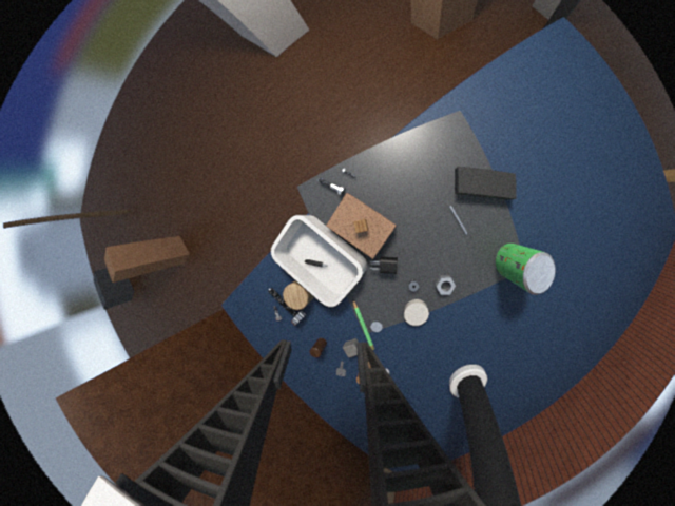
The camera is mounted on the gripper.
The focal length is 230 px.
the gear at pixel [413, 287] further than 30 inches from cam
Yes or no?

no

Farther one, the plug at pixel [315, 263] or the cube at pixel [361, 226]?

the plug

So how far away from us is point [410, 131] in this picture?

about 14.7 inches

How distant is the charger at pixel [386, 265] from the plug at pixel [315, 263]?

about 5.5 inches

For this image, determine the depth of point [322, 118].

about 43.8 inches

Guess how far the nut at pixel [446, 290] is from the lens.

about 15.4 inches

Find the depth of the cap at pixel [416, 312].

about 15.9 inches

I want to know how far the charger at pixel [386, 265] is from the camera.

about 15.5 inches

